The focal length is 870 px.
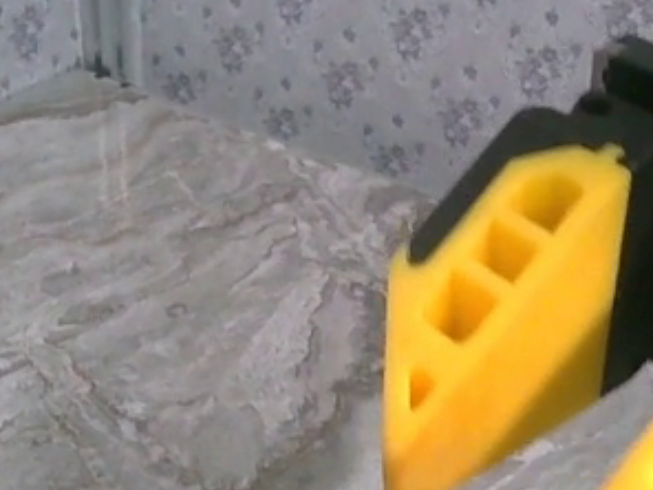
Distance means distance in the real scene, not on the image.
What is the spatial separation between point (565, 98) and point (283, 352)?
337 millimetres

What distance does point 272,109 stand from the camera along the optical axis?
85.3 cm

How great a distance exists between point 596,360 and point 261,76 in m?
0.714

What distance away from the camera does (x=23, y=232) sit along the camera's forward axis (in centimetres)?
61.9

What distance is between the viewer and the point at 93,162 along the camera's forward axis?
70.5cm

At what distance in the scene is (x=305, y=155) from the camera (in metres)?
0.746

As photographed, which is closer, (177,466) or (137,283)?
(177,466)

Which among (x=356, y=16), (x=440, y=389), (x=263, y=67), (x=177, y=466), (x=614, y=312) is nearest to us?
(x=440, y=389)

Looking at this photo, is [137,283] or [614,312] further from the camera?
[137,283]

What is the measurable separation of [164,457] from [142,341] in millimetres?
95

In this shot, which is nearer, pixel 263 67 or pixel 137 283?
pixel 137 283

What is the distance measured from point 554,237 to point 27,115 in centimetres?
69.0

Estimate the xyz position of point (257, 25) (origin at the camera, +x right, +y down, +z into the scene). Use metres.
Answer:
(-0.062, -0.202, 0.817)

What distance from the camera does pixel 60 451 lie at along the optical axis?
0.465m

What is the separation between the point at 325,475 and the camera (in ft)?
1.519

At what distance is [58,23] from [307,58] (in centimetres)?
23.5

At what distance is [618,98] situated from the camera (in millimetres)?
151

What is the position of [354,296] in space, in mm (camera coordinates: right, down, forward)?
(20, 35, 592)

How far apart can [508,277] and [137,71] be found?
2.667 feet

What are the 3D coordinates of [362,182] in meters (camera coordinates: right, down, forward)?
(0.031, -0.052, 0.719)

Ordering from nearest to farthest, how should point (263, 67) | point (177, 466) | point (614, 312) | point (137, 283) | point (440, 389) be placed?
point (440, 389), point (614, 312), point (177, 466), point (137, 283), point (263, 67)

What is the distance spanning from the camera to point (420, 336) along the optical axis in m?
0.134

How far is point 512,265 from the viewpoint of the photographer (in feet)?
0.461
